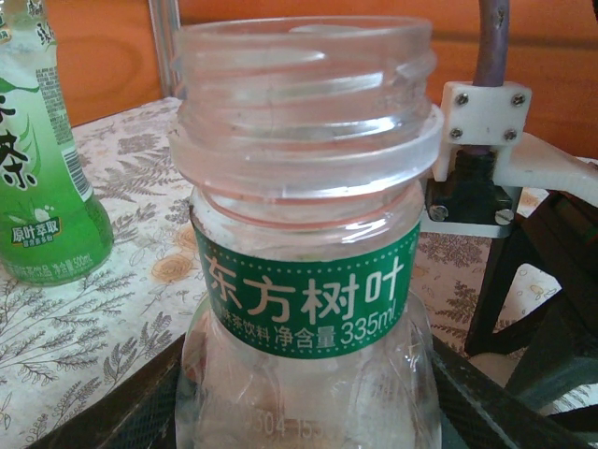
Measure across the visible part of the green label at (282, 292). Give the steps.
Physical span: about 4.0 cm
Endpoints: (209, 294), (407, 291)
Span in the image = sqrt((407 - 209)^2 + (294 - 291)^2) = 198 px
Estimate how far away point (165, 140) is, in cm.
46.7
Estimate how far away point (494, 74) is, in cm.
10.8
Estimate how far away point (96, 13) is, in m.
0.55
